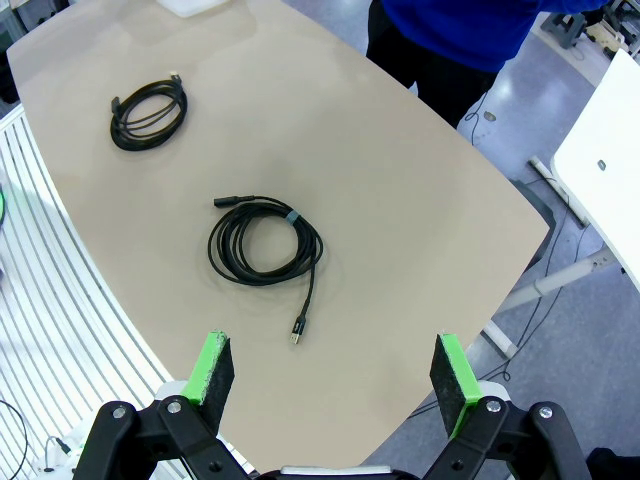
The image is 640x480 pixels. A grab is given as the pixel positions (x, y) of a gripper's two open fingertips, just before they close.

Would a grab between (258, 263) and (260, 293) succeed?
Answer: Yes

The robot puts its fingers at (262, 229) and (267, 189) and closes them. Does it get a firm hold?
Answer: Yes

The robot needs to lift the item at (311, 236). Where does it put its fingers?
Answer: [[226, 287], [251, 239]]

